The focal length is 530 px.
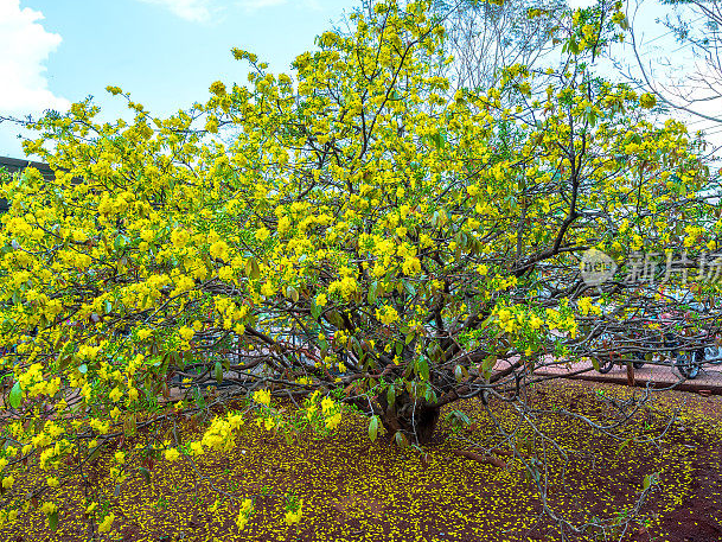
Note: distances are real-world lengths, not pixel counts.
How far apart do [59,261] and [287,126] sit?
195 centimetres

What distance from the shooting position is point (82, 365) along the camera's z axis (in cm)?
205

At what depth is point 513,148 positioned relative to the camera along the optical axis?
3506 mm

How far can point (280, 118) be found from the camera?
3.92 m

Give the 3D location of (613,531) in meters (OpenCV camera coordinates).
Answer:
(1.39, 1.44, 2.94)

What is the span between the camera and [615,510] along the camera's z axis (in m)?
3.30

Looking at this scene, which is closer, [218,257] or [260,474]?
[218,257]

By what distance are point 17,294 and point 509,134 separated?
283 cm

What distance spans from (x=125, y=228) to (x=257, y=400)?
123 cm

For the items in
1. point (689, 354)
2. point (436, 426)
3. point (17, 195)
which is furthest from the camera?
point (689, 354)

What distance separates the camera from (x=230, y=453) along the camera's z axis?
4347 mm

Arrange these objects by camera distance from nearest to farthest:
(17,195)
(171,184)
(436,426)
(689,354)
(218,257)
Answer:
(218,257) < (17,195) < (171,184) < (436,426) < (689,354)

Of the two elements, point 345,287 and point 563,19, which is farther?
point 563,19

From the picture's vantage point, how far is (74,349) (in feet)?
7.44

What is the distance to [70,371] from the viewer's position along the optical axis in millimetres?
2196

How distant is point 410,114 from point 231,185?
1.50 m

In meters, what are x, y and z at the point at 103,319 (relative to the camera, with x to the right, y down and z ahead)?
(-1.19, 0.22, 2.50)

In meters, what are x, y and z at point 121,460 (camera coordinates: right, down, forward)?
(-1.10, 0.87, 2.47)

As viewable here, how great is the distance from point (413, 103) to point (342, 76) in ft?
1.88

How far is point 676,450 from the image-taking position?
4.35 m

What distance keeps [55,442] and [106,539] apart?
109 cm

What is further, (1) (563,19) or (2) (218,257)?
(1) (563,19)

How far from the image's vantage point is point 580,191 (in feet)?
12.0
